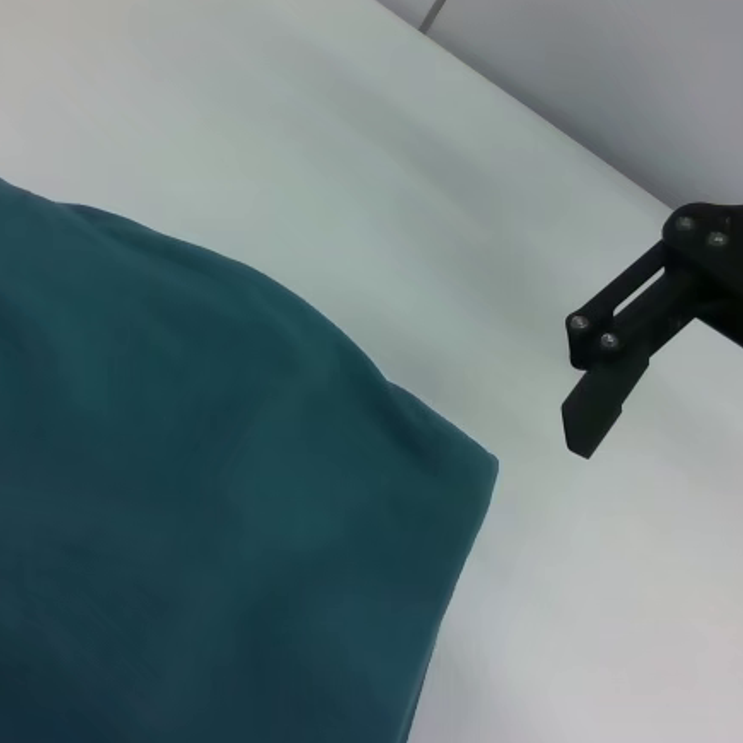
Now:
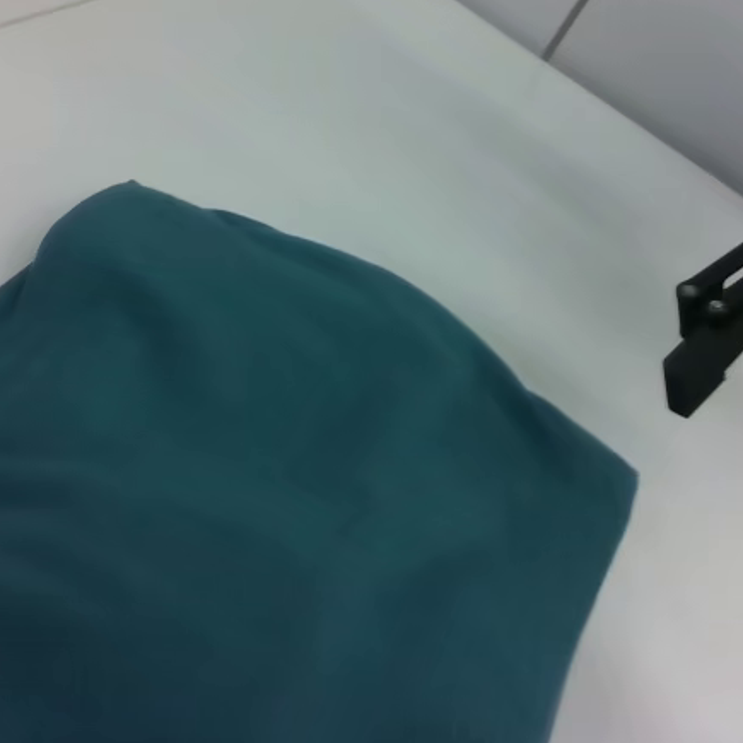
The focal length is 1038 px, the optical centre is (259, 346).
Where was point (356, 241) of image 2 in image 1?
[227, 228]
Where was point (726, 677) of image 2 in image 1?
[583, 654]
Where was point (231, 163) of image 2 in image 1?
[97, 149]
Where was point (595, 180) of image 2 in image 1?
[470, 156]
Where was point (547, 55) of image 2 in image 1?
[425, 27]
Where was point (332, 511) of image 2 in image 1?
[185, 523]
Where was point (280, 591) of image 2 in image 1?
[129, 612]
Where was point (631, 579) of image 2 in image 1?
[493, 562]
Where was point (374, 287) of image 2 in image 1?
[235, 286]
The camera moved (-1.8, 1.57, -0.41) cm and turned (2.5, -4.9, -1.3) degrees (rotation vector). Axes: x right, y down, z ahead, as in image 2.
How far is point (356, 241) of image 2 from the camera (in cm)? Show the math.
Match in image 1: (227, 228)
Lens distortion: small
Without the rotation = (227, 228) rotated by (-2.5, 4.9, 1.3) degrees = (318, 274)
Shift in x = 318 − 356 = -38 px
Pixels from centre = 318 − 259 = 59 px
Depth = (focal length × move right − pixels from centre × move ahead) ÷ shift = (1038 × (-1.8) − 59 × (-0.41)) ÷ (-38) = (-1868.4 − (-24.19)) ÷ (-38) = -1844.21 ÷ (-38) = 48.5 cm
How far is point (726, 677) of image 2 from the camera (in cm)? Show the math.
Match in image 1: (583, 654)
Lens distortion: small
Without the rotation = (583, 654) rotated by (-2.5, 4.9, 1.3) degrees = (681, 723)
Shift in y = 723 − 677 = 46 px
Pixels from centre = 723 − 346 = 377 px
Depth = (focal length × move down − pixels from centre × move ahead) ÷ shift = (1038 × 1.57 − 377 × (-0.41)) ÷ 46 = (1629.66 − (-154.57)) ÷ 46 = 1784.23 ÷ 46 = 38.8 cm
